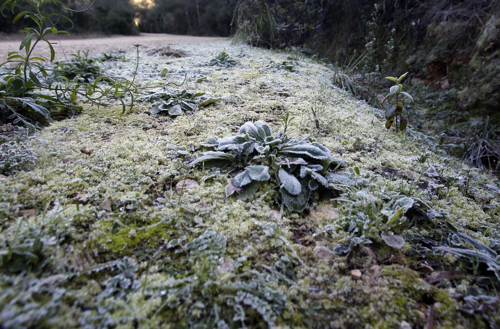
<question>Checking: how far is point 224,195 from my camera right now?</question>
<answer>36.5 cm</answer>
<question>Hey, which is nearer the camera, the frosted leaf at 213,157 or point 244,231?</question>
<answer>point 244,231</answer>
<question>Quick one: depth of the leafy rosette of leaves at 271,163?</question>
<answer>39.1 cm</answer>
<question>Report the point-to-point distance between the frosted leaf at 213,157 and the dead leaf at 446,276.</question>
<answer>28.8 cm</answer>
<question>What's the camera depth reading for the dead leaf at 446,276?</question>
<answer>28.1 cm</answer>
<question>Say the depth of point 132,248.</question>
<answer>29.0 cm</answer>
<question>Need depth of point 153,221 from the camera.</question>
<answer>32.1 cm</answer>
